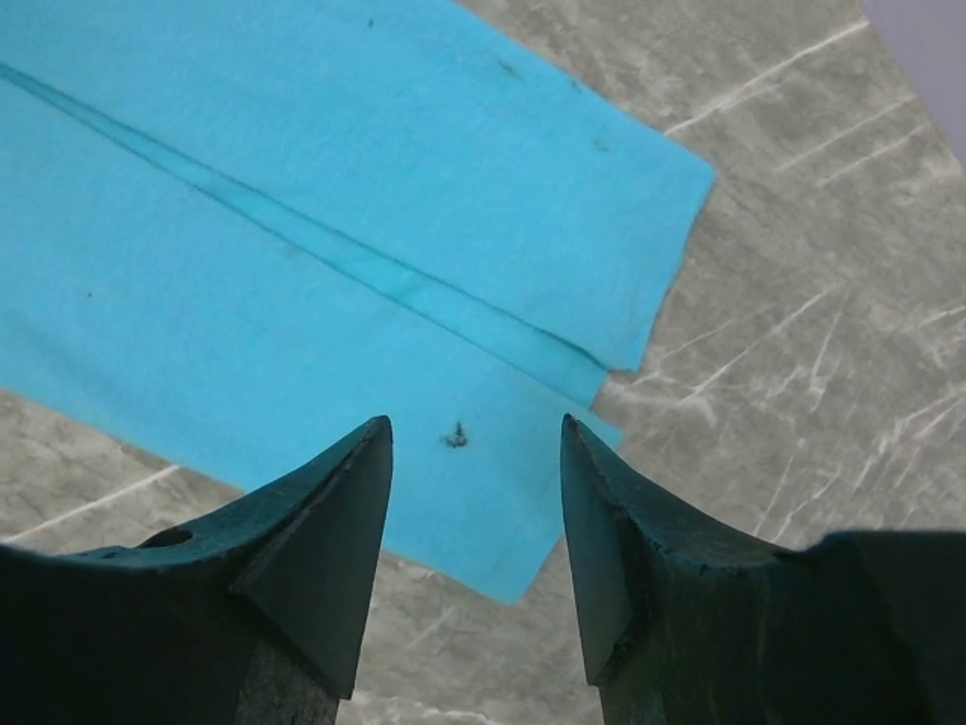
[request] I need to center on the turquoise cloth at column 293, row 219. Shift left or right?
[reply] Left.
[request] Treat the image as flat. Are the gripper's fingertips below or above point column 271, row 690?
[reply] Above.
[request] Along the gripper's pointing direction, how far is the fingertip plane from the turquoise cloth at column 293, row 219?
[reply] 0.118 meters.
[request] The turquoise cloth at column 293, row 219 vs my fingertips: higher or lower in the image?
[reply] Higher.
